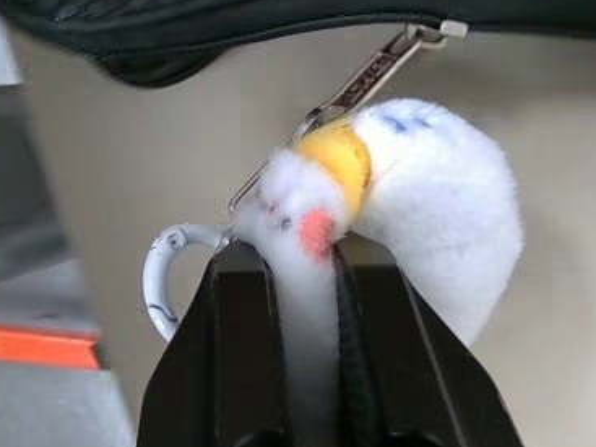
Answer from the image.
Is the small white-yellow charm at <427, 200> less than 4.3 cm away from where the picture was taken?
no
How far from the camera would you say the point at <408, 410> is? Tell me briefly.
Around 6.5 cm.
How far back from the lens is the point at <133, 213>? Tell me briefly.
It's 17.7 cm away.
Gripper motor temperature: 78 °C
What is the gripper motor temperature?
The gripper motor temperature is 78 °C.
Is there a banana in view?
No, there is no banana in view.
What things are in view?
White plush charm, metal zipper pull, white ring-shaped clip, black fabric item, black gripper fingers, orange strip
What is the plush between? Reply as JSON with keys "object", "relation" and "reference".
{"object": "plush", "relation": "between", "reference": "black gripper fingers"}
